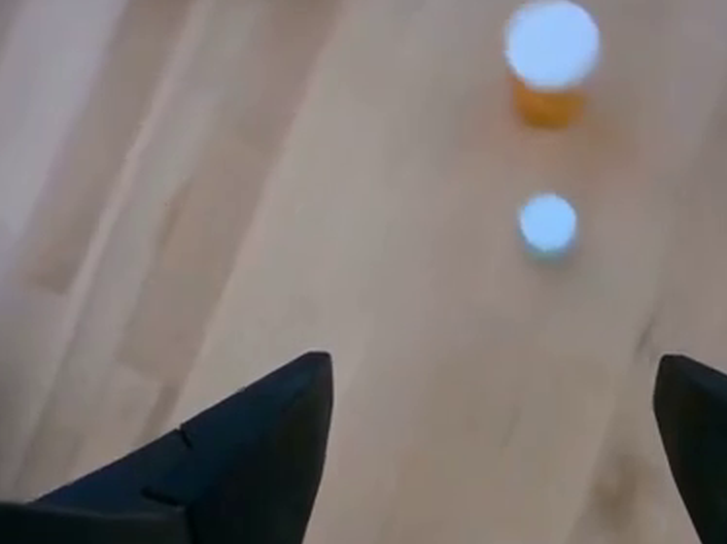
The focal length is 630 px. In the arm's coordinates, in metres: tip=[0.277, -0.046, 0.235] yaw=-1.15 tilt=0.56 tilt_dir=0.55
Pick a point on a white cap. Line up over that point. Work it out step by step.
White cap: pixel (551, 32)
Spot straight below the gripper: (494, 409)
Error right in the image ~ 0.032 m
Error up in the image ~ 0.179 m
Image right, in the arm's axes = (cos(yaw), sin(yaw)) = (cos(-1.15), sin(-1.15)) = (0.408, -0.913)
Image up, in the arm's axes = (-sin(yaw), cos(yaw)) = (0.913, 0.408)
Move = error right * image right + error up * image up = 0.032 * (0.408, -0.913) + 0.179 * (0.913, 0.408) = (0.176, 0.044) m
Goal = tip + move = (0.277, -0.046) + (0.176, 0.044) = (0.453, -0.002) m
Length of the move = sqrt(0.176**2 + 0.044**2) = 0.181 m
Lined up to begin with (within 0.02 m)? 0.181 >= 0.02, so no
